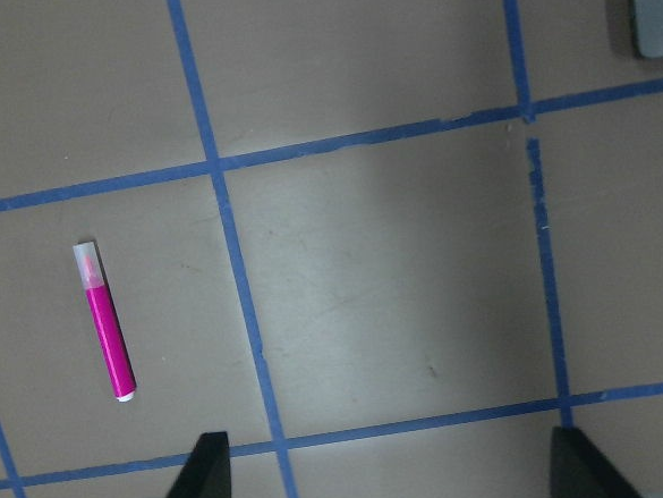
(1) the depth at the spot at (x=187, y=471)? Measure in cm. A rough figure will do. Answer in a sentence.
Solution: The spot at (x=187, y=471) appears at a camera distance of 12 cm.
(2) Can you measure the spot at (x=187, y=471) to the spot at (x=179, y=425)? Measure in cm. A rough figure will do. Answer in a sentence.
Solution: The distance of the spot at (x=187, y=471) from the spot at (x=179, y=425) is about 36 cm.
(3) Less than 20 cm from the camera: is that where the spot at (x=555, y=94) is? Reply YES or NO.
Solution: NO
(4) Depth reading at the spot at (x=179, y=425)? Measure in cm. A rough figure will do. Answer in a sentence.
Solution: The camera sees the spot at (x=179, y=425) at a depth of 46 cm.
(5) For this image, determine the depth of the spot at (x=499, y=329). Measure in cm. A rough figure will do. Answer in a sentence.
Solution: Relative to the camera, the spot at (x=499, y=329) sits at a depth of 42 cm.
